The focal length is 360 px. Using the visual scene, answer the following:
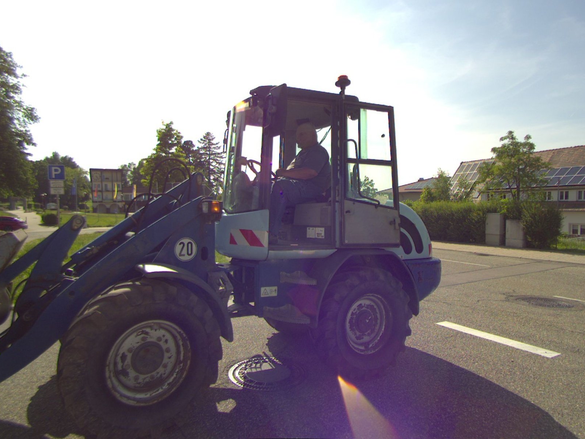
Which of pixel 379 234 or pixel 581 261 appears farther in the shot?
pixel 581 261

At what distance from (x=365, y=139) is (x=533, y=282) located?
7.02 metres

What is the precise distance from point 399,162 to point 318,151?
0.86m

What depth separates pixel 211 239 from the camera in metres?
3.22

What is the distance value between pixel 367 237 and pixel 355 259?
1.55 feet

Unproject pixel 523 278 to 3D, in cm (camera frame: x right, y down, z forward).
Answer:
(563, 138, 880)

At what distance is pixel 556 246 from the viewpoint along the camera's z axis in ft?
49.4

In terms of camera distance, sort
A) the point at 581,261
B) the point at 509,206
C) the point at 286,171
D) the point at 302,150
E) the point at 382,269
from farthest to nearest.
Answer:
the point at 509,206, the point at 581,261, the point at 302,150, the point at 286,171, the point at 382,269

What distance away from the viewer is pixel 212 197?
3.43 m

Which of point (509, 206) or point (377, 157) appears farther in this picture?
point (509, 206)

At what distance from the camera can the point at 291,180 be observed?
366 centimetres

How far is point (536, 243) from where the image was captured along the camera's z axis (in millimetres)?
16050

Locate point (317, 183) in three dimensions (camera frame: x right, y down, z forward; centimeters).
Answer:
(26, -36, 379)

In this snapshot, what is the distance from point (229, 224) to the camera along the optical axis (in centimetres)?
333

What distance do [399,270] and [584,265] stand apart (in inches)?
420

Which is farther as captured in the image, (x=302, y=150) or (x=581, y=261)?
(x=581, y=261)

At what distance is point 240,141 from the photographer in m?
4.23

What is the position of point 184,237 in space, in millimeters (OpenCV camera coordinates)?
(-961, 153, 3185)

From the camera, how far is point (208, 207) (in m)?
3.16

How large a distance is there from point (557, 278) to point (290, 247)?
8.57m

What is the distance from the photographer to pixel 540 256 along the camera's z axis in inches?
521

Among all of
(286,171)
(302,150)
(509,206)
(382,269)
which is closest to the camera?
(382,269)

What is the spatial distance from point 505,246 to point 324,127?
1507cm
